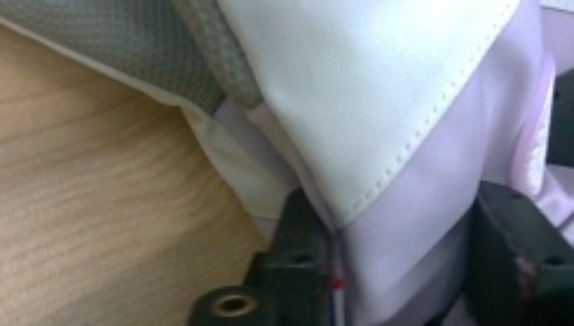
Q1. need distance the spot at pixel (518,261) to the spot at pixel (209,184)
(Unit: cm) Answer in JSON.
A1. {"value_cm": 8}

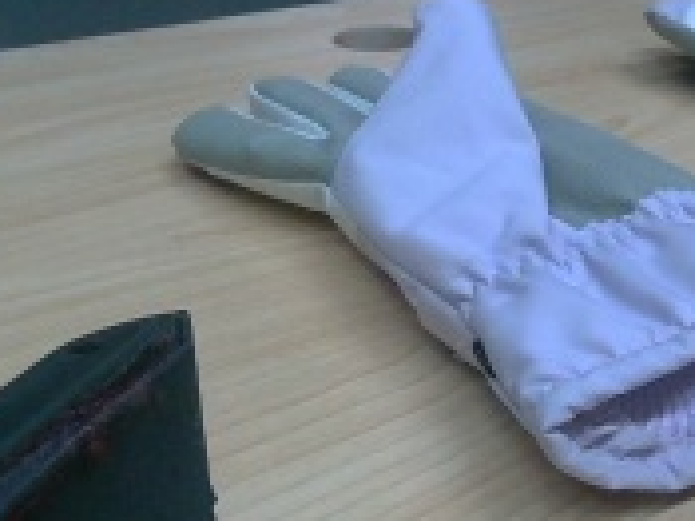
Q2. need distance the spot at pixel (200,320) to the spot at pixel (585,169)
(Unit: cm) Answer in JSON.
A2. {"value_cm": 12}

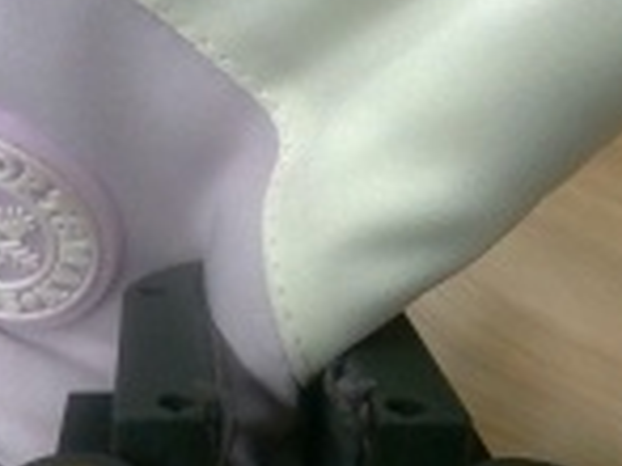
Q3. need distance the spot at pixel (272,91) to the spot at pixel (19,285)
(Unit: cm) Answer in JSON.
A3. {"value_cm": 3}

